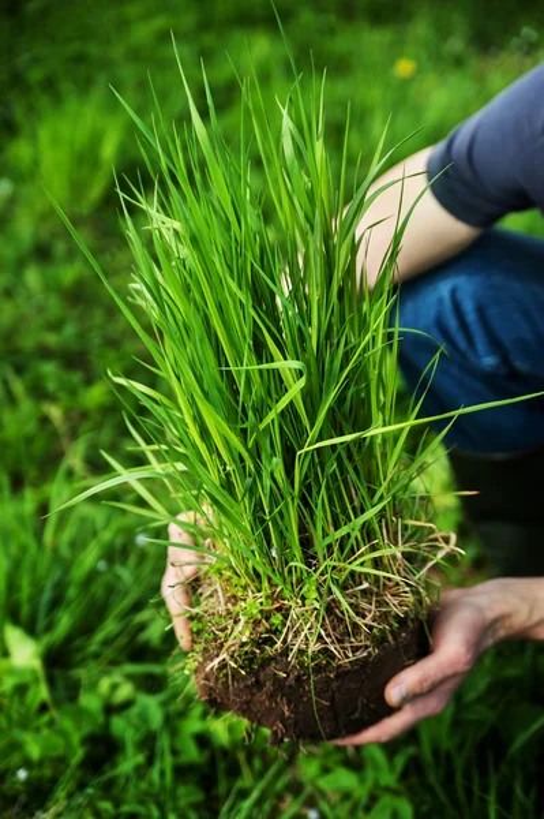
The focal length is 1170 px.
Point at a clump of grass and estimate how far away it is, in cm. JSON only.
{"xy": [274, 382], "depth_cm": 73.2}
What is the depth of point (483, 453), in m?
1.082
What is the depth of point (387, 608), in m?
0.774
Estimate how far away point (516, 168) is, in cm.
90.3
